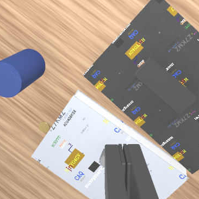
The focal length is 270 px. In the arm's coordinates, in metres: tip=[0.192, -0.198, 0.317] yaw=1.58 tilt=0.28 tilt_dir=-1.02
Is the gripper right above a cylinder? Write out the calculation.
Cylinder: pixel (16, 72)
Going straight down, the gripper lands at: (150, 51)
Error right in the image ~ -0.151 m
Error up in the image ~ -0.019 m
Image right, in the arm's axes = (cos(yaw), sin(yaw)) = (cos(1.58), sin(1.58)) = (-0.009, 1.000)
Image up, in the arm's axes = (-sin(yaw), cos(yaw)) = (-1.000, -0.009)
Move = error right * image right + error up * image up = -0.151 * (-0.009, 1.000) + (-0.019) * (-1.000, -0.009) = (0.020, -0.151) m
Target = tip + move = (0.192, -0.198) + (0.020, -0.151) = (0.212, -0.349) m
Length of the move = sqrt(0.020**2 + (-0.151)**2) = 0.152 m
Lined up (within 0.02 m)? 0.152 >= 0.02, so no
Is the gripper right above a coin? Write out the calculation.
Coin: pixel (44, 126)
Going straight down, the gripper lands at: (150, 51)
Error right in the image ~ -0.154 m
Error up in the image ~ -0.129 m
Image right, in the arm's axes = (cos(yaw), sin(yaw)) = (cos(1.58), sin(1.58)) = (-0.009, 1.000)
Image up, in the arm's axes = (-sin(yaw), cos(yaw)) = (-1.000, -0.009)
Move = error right * image right + error up * image up = -0.154 * (-0.009, 1.000) + (-0.129) * (-1.000, -0.009) = (0.130, -0.153) m
Target = tip + move = (0.192, -0.198) + (0.130, -0.153) = (0.322, -0.351) m
Length of the move = sqrt(0.130**2 + (-0.153)**2) = 0.201 m
Lined up (within 0.02 m)? 0.201 >= 0.02, so no
